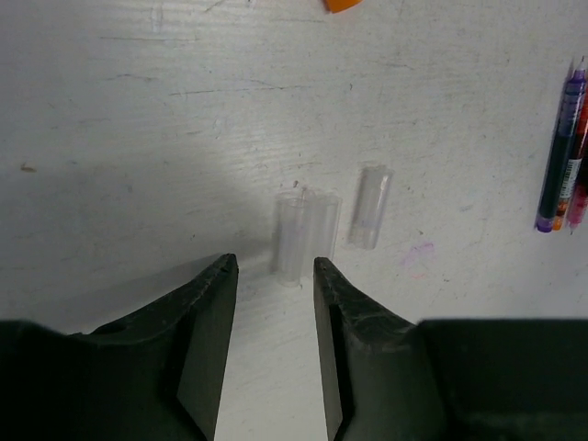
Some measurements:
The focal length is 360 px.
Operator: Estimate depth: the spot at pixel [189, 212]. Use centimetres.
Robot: Depth: 13.9 centimetres.
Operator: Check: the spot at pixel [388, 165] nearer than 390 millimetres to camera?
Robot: Yes.
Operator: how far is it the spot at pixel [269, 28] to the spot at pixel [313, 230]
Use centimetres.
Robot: 8.5 centimetres
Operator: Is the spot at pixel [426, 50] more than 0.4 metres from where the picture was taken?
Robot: No.
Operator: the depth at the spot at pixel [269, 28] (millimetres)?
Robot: Estimated at 124 millimetres.
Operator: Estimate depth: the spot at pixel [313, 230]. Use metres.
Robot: Estimated at 0.168 metres.
